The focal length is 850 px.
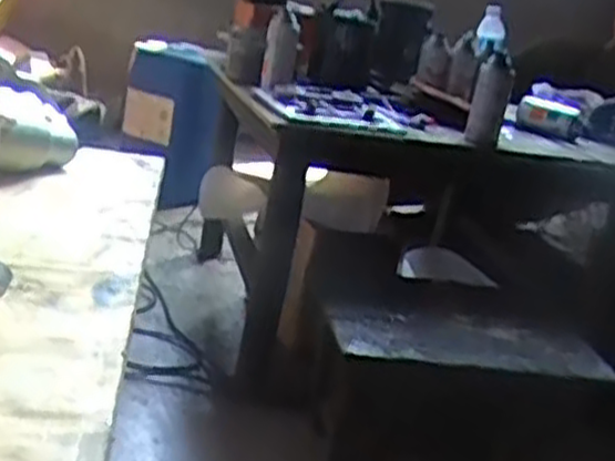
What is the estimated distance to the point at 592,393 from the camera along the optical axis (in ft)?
3.933

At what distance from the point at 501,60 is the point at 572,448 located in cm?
68.4

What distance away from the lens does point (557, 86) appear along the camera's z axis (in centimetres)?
183.9

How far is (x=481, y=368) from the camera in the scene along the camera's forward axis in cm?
119.0

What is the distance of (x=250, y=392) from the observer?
150.9 centimetres

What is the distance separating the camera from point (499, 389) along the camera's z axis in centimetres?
118.9

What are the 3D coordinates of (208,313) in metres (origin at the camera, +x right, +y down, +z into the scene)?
(-0.212, 0.177, 1.829)

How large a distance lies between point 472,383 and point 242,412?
0.459 metres

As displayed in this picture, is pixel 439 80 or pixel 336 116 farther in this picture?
pixel 439 80

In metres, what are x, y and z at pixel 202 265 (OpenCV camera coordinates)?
(-0.259, 0.086, 2.092)

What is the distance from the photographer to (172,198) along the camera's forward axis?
251.9 cm

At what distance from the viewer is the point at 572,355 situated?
128.9 centimetres

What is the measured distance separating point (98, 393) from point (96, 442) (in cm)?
4.7

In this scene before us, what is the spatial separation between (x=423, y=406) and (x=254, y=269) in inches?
20.04

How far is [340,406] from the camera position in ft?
3.931

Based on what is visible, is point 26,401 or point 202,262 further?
point 202,262

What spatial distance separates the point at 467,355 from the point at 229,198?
741 mm

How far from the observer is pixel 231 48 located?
70.10 inches

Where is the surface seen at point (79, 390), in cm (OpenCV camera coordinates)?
(-12.8, 9.0, 47.7)

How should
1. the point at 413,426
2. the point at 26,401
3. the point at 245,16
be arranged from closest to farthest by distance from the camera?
the point at 26,401, the point at 413,426, the point at 245,16

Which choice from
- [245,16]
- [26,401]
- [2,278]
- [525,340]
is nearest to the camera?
[26,401]

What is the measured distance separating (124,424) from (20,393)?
915 millimetres

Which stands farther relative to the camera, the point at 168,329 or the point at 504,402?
the point at 168,329
